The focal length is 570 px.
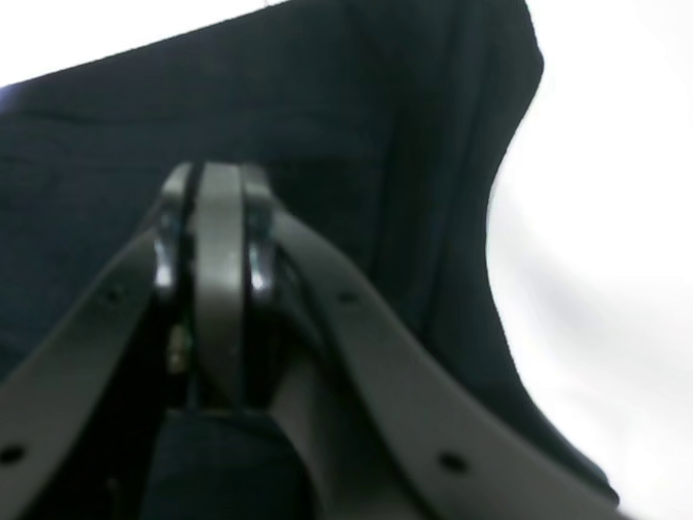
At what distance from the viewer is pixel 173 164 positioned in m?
0.21

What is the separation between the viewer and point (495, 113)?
0.625ft

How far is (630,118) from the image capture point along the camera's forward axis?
0.19 metres

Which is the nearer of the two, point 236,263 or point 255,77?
point 236,263

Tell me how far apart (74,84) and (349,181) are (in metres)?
0.12

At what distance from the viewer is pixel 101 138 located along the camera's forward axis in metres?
0.21

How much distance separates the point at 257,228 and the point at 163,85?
0.460ft

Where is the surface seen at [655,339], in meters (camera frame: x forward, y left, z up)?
(0.186, -0.087, -0.023)

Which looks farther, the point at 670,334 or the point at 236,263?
the point at 670,334

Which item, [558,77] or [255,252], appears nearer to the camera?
[255,252]

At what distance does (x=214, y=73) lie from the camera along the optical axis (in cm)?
20.7

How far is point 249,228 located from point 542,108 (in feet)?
0.41

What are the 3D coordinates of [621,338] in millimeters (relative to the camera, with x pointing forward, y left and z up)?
(187, -79, -23)

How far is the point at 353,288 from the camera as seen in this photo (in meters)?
0.09

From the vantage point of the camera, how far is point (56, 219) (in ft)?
0.72

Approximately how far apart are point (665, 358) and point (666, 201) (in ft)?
0.15

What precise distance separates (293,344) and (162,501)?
0.16 meters

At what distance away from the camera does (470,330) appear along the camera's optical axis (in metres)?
0.19

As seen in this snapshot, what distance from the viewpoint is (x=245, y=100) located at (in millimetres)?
205

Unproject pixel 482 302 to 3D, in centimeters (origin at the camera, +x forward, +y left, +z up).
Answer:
(19.2, -4.1, -1.3)

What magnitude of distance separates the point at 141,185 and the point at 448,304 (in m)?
0.12
